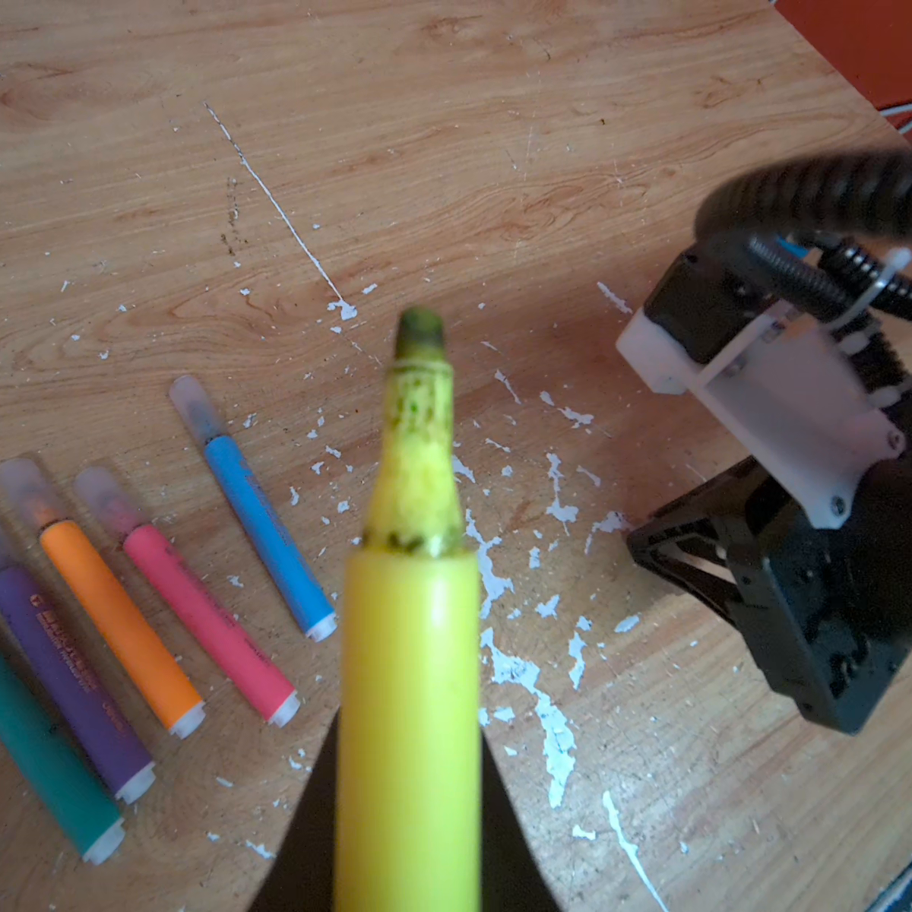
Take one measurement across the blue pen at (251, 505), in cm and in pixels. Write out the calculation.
Actual size ≈ 14.1 cm
Endpoints: (178, 379), (327, 635)
Apparent size = √((327 − 178)² + (635 − 379)²) = 296 px
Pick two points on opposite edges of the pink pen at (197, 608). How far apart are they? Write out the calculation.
Actual size ≈ 13.7 cm
Endpoints: (82, 473), (291, 717)
Apparent size = √((291 − 82)² + (717 − 473)²) = 321 px
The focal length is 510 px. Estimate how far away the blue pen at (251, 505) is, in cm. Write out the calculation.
Depth = focal length × actual size / apparent size = 510 × 14.1 / 296 = 24.3 cm
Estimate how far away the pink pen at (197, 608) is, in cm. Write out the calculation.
Depth = focal length × actual size / apparent size = 510 × 13.7 / 321 = 21.8 cm
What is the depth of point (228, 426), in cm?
26.0
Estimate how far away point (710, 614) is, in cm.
26.0
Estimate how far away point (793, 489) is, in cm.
16.2
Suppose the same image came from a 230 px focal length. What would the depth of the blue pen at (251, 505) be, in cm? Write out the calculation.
Depth = focal length × actual size / apparent size = 230 × 14.1 / 296 = 11.0 cm
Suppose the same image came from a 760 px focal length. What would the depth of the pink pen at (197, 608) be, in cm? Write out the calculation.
Depth = focal length × actual size / apparent size = 760 × 13.7 / 321 = 32.4 cm
